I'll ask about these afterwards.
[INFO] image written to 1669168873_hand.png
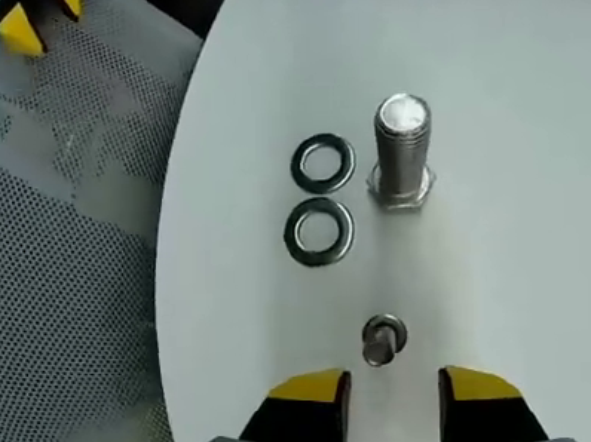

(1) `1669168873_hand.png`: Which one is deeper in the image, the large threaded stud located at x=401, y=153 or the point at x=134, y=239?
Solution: point at x=134, y=239
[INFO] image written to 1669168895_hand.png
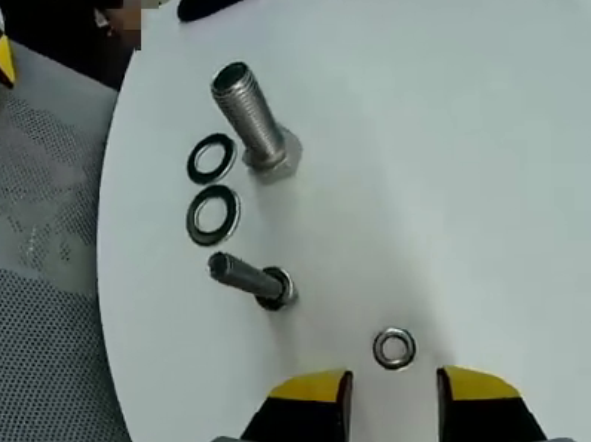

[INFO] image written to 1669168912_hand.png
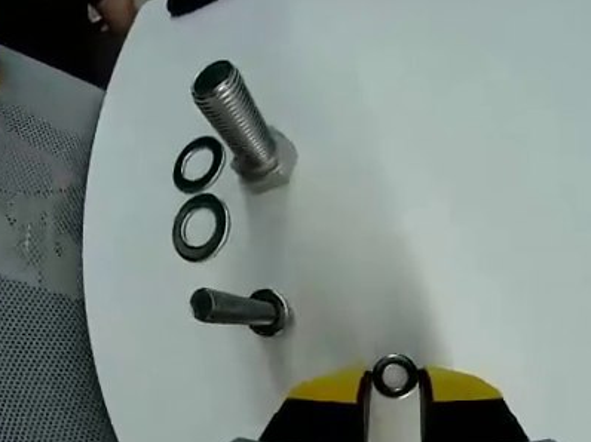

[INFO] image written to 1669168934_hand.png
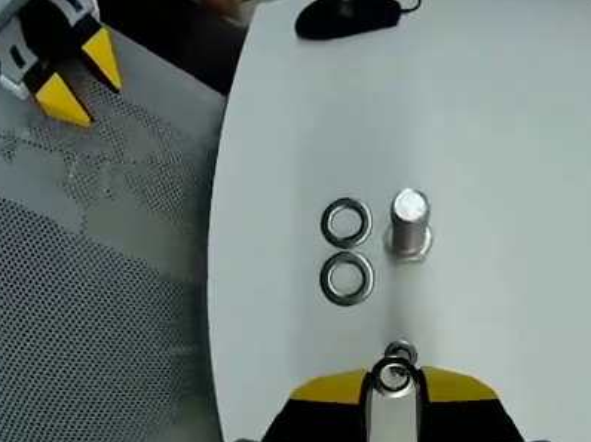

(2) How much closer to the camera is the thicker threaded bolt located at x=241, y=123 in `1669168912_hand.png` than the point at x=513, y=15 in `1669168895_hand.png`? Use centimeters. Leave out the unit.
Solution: 6.7
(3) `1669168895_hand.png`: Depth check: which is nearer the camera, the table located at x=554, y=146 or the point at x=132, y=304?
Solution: table located at x=554, y=146
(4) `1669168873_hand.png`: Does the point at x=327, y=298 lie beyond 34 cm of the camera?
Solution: no
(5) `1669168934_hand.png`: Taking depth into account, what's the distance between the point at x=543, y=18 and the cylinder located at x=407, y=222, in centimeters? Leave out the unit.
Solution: 33.9
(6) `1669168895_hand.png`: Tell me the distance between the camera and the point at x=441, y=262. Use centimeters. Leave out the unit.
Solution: 13.3
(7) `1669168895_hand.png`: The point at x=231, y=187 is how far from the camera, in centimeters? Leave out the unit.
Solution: 17.9
